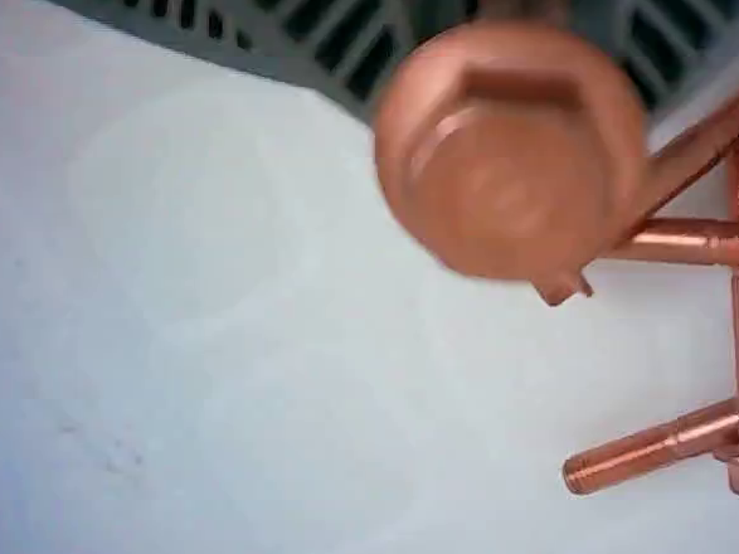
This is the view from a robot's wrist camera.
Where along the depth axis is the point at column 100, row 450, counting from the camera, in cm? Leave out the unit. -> 20.1
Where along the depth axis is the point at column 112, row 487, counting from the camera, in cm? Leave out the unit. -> 20.1
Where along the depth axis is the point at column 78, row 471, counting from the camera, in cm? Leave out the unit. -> 20.1
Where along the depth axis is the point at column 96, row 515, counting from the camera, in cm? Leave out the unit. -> 20.1
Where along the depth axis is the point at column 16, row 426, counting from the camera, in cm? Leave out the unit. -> 20.1
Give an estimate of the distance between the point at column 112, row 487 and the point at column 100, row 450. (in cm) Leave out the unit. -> 1.4
